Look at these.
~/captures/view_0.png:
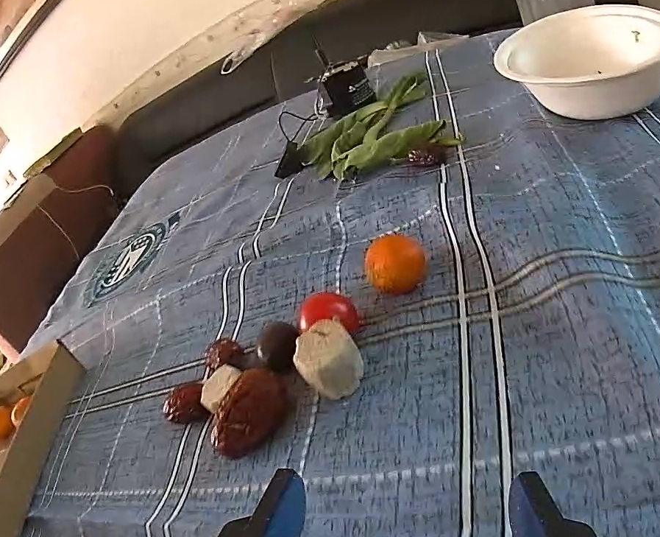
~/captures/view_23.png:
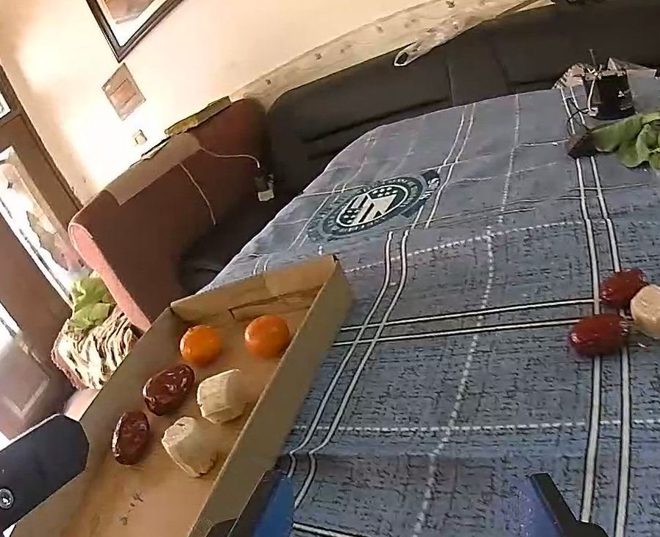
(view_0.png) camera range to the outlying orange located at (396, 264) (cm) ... 22.0
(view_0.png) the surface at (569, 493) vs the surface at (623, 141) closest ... surface at (569, 493)
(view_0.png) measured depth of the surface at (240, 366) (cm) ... 24.6
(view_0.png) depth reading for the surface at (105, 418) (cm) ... 29.0
